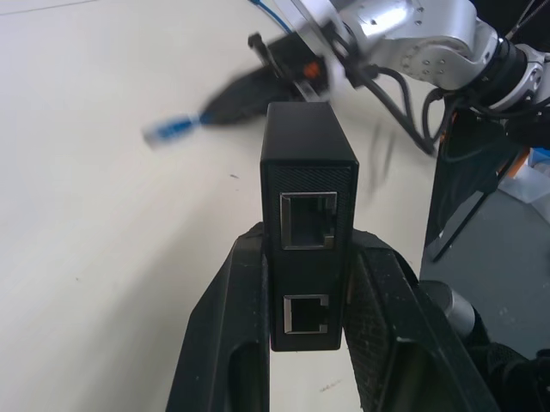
est. length of the small black box near column 308, row 215: 3 inches
the small black box near column 308, row 215 depth estimate: 3 inches
